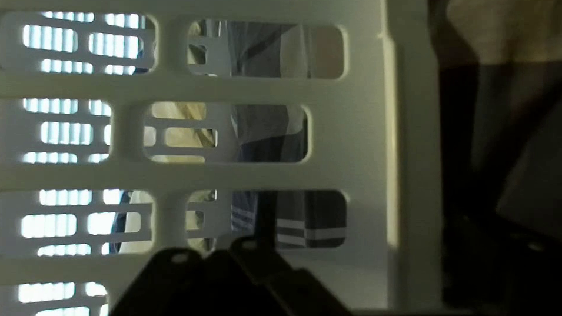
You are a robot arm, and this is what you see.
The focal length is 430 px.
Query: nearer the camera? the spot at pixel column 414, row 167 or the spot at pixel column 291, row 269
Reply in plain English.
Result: That's the spot at pixel column 291, row 269.
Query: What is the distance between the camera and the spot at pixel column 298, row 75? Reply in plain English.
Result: Close to 0.300 metres.
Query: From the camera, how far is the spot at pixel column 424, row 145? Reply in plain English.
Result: It's roughly 0.136 metres from the lens.
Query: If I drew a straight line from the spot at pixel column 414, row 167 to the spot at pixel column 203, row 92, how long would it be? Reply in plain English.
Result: Just about 0.071 metres.
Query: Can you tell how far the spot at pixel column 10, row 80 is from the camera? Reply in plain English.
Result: The depth is 0.129 metres.
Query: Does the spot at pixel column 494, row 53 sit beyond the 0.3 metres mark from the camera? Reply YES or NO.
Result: NO
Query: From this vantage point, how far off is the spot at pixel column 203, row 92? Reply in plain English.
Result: It's about 0.138 metres away.
